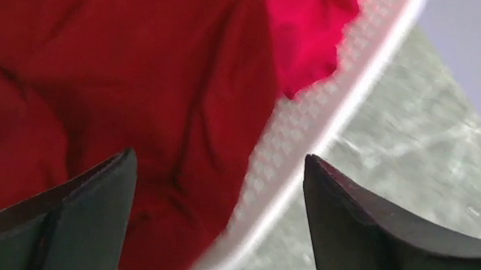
Would the hand remain short of the red cloth seen at (113, 3) following a 47 mm forward move along its axis?
(a) No
(b) Yes
b
From the wrist camera view, is the red cloth seen at (113, 3) on the gripper's left side?
(a) Yes
(b) No
a
